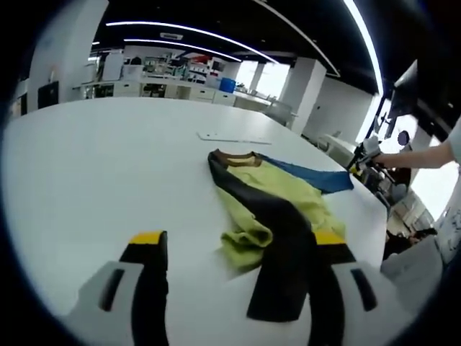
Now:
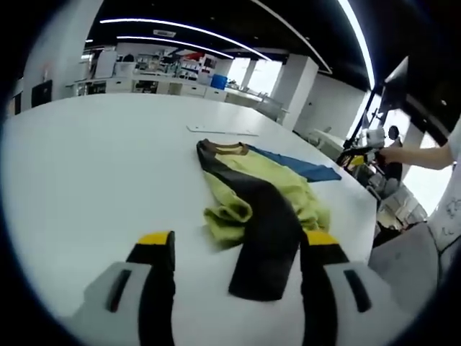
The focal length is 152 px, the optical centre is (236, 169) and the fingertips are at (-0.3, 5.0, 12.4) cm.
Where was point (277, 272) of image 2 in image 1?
[295, 291]
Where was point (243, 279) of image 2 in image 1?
[261, 302]
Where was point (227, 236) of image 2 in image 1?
[246, 262]
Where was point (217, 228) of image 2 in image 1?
[237, 254]
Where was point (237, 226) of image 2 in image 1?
[256, 250]
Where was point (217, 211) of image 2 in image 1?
[237, 238]
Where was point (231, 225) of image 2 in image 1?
[250, 249]
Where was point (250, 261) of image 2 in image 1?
[268, 282]
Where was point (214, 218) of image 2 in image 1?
[232, 243]
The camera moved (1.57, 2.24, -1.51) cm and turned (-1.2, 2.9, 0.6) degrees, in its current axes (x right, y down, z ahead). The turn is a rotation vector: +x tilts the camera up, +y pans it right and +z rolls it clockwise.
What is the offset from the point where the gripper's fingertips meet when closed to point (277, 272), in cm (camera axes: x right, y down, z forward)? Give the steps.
Match in image 1: (295, 291)
Lens distortion: too large to triangulate
Estimated depth ≈ 14.7 cm
Right of the camera ≈ 4.9 cm
Down from the camera ≈ 12.2 cm
From the fingertips = (right, down, depth) − fingertips = (4.9, 12.2, 14.7) − (-0.3, 5.0, 12.4) = (5.2, 7.2, 2.3) cm
Between the fingers? no
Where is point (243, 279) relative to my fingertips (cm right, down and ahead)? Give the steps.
Match in image 1: (261, 302)
Lens distortion: too large to triangulate
Estimated depth ≈ 13.9 cm
Right of the camera ≈ 0.7 cm
Down from the camera ≈ 12.3 cm
From the fingertips = (right, down, depth) − fingertips = (0.7, 12.3, 13.9) − (-0.3, 5.0, 12.4) = (1.0, 7.3, 1.5) cm
Between the fingers? no
